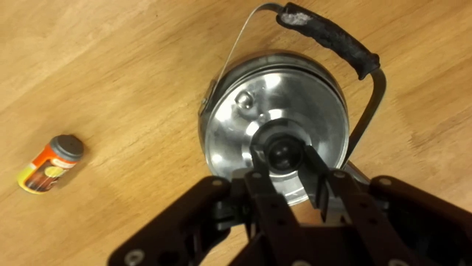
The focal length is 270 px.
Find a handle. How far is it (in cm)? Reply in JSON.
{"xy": [297, 19], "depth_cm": 16.2}
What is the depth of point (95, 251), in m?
0.29
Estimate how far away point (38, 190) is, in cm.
24.1
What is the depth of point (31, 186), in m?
0.24
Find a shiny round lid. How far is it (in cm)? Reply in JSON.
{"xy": [281, 102], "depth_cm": 16.3}
